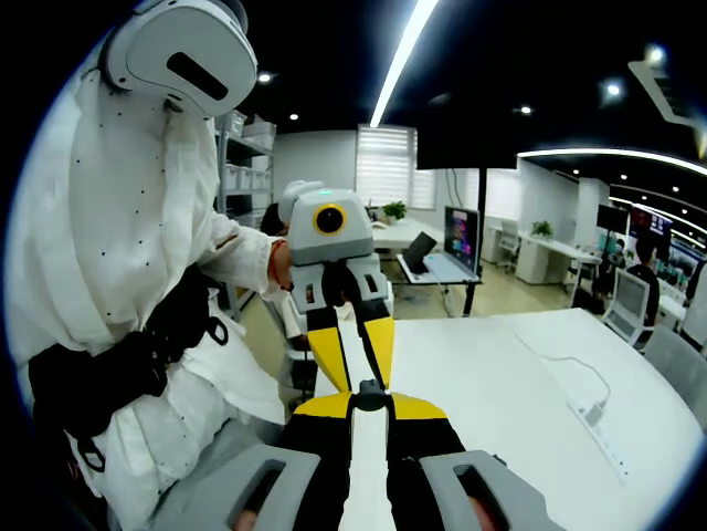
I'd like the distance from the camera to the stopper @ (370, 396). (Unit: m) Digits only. 0.116
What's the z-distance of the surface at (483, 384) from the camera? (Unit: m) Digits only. 0.451
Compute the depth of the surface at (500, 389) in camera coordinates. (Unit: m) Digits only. 0.427
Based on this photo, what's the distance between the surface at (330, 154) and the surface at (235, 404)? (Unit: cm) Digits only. 455.9
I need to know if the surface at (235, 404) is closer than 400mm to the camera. Yes
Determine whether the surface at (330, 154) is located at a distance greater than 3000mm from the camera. Yes
